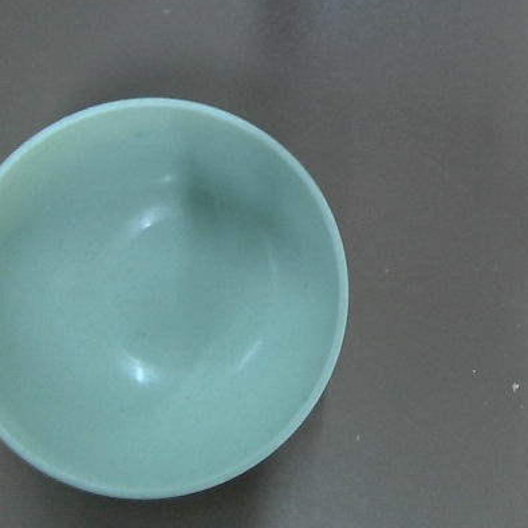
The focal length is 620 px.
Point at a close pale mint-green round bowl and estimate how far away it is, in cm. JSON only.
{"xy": [148, 292], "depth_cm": 26.3}
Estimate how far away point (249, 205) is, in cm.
25.9
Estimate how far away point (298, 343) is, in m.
0.24
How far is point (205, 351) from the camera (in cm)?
26.1
